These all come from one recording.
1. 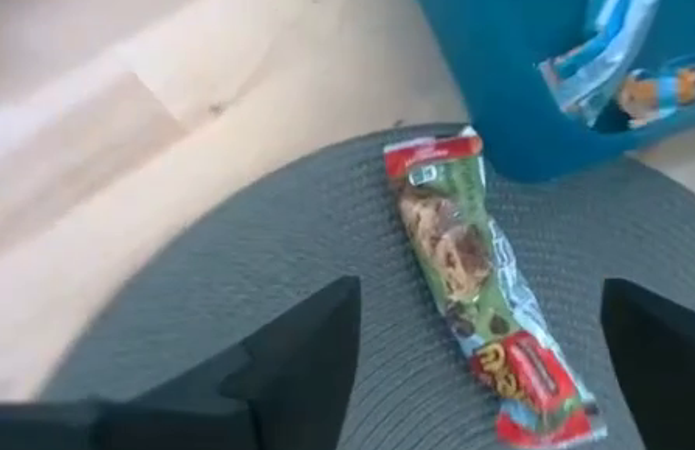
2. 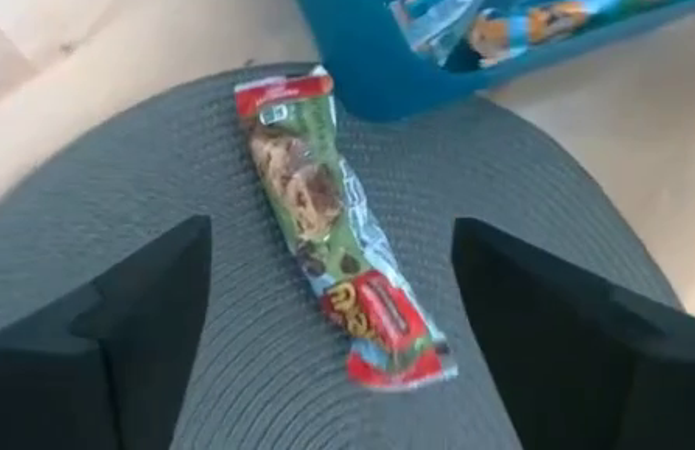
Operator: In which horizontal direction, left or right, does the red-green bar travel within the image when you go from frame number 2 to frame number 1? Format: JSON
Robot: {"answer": "right"}
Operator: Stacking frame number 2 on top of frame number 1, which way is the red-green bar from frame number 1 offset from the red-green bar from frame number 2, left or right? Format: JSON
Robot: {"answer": "right"}
